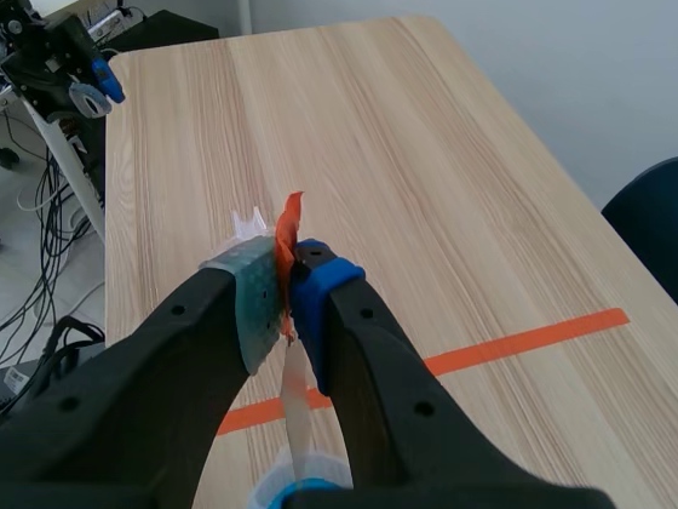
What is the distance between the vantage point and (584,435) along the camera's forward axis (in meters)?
0.44

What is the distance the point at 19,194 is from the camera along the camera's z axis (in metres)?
1.54

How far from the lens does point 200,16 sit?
1.40 m

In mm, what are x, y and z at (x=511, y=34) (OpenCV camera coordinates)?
(360, -459, 978)

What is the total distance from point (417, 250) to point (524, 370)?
17.4 cm

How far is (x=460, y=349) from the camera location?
1.596 ft

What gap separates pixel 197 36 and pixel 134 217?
0.93m

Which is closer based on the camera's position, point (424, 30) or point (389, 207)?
point (389, 207)

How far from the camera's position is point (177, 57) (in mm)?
784

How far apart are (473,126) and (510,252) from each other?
226 mm

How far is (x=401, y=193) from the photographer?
611mm

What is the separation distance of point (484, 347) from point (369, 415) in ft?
1.46

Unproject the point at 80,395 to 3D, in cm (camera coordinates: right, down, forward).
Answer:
(-3.6, 2.0, 6.5)

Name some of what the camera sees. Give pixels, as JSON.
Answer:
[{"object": "plate", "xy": [291, 409]}]

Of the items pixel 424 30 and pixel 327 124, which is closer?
pixel 327 124

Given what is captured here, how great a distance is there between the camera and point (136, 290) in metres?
0.52

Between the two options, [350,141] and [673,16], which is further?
[673,16]

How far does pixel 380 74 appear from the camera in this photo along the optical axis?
762 mm
